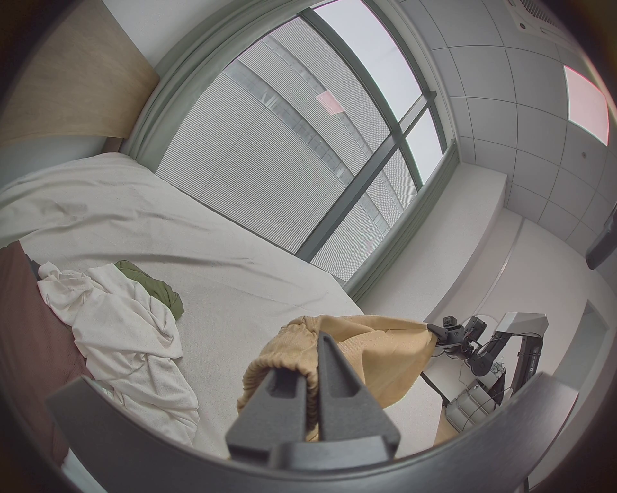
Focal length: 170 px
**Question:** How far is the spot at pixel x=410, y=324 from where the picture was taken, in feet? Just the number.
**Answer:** 0.9

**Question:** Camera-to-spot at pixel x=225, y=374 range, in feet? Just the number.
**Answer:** 0.8

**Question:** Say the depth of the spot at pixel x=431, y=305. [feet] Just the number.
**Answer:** 5.1

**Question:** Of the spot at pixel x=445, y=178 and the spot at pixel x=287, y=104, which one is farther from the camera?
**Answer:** spot at pixel x=445, y=178

